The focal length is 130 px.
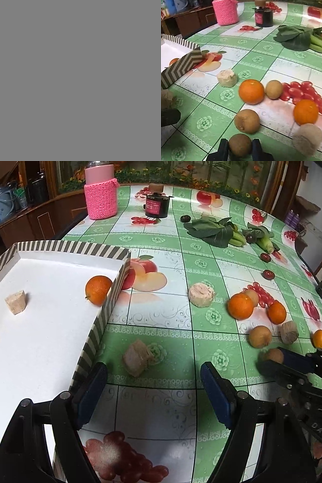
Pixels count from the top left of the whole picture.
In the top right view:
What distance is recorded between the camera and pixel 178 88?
20.8 centimetres

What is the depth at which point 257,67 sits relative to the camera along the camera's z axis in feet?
0.722

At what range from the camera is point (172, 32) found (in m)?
1.804

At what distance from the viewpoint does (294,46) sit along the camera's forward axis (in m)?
0.259

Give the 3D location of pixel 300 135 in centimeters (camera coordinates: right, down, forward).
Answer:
(5.4, 4.7, 10.2)

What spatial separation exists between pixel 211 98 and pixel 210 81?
0.038m

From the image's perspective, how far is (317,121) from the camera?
133mm

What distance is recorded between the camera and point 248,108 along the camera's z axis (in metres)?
0.160

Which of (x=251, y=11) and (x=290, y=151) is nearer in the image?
(x=290, y=151)

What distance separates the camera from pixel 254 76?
0.205 metres

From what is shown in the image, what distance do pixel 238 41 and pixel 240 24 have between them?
14.8 centimetres

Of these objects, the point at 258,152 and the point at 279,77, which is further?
the point at 279,77

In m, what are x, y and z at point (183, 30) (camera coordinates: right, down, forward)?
(-0.730, -0.689, 1.483)

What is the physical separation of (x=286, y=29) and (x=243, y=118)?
0.261 m

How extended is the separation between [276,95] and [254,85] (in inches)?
1.19

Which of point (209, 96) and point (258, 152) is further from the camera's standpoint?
point (209, 96)

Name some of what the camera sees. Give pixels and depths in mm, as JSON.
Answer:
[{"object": "larger brown fruit", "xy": [246, 121], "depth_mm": 121}, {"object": "worktop", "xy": [277, 65], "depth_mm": 219}, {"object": "small brown fruit", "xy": [240, 144], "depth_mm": 101}]

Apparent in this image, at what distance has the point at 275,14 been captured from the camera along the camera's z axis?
454 millimetres
